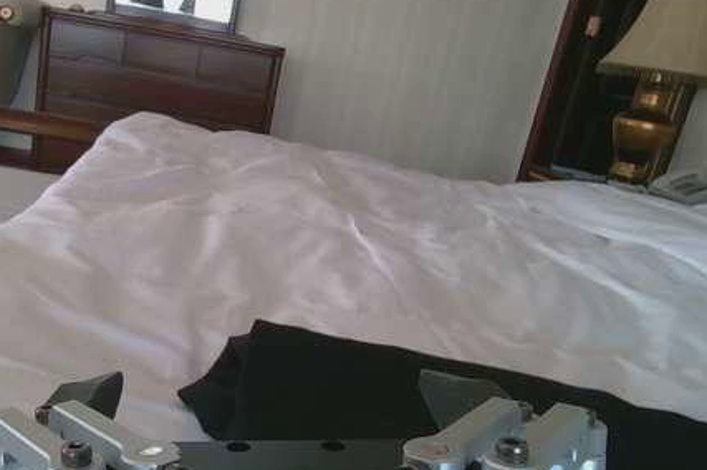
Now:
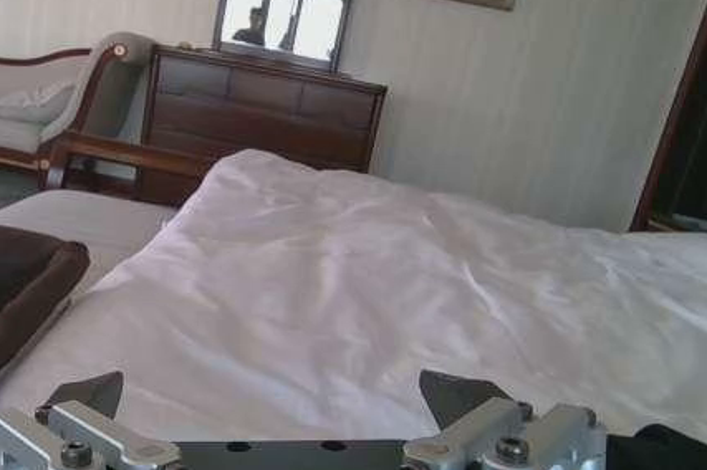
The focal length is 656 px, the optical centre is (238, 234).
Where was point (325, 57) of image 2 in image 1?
[223, 19]
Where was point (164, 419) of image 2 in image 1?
[15, 383]
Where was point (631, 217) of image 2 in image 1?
[517, 169]
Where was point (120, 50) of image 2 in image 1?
[6, 12]
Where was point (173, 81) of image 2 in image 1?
[65, 45]
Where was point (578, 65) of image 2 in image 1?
[466, 25]
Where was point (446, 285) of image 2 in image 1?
[330, 237]
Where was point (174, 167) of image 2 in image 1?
[69, 134]
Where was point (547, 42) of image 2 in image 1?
[436, 3]
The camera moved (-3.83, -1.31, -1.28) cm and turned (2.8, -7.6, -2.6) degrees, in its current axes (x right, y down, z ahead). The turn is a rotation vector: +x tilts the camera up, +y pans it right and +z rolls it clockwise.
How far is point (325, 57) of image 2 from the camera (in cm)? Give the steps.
In image 1: (223, 19)
Lens distortion: small
With the camera's turn undone = (223, 19) rotated by (-2.8, 7.6, 2.6) degrees = (319, 54)
Shift in x = 319 − 325 = -6 px, too small to triangulate
Depth by eye ≈ 356.0 cm
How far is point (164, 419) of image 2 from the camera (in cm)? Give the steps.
In image 1: (15, 383)
Lens distortion: small
With the camera's turn undone = (15, 383) rotated by (-2.8, 7.6, 2.6) degrees = (99, 403)
Shift in x = 99 − 164 = -65 px
Pixels from centre = 99 − 238 = -139 px
Depth = (focal length × move right − pixels from centre × move ahead) / shift = (656 × (-3.83) − (-139) × (-1.28)) / (-65) = (-2512.48 − 177.92) / (-65) = -2690.4 / (-65) = 41.4 cm
